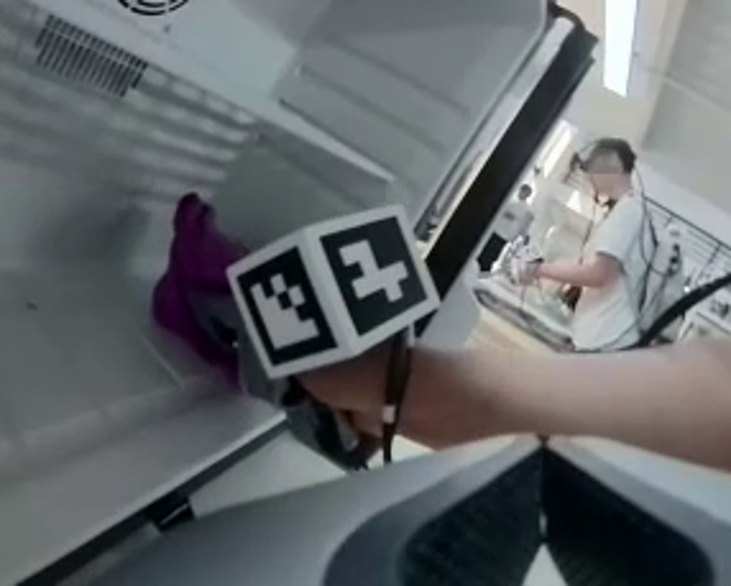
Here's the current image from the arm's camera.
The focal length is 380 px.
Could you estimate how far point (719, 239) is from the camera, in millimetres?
2868 mm.
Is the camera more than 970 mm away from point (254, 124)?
No.
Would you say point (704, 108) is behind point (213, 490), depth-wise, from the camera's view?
Yes.
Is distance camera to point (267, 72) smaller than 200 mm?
No.
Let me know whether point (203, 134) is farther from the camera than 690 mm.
No.
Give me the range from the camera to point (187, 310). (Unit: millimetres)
318 mm.
